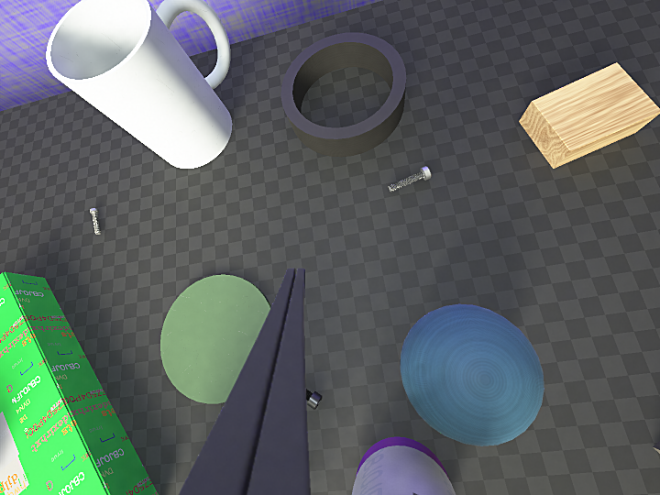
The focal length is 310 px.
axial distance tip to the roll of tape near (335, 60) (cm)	16.8
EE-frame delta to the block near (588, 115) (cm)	right: 17.7, up: 6.7, forward: 8.4
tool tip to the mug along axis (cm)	8.2
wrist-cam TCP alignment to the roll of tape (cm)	right: 1.9, up: 10.7
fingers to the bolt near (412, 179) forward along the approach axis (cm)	9.3
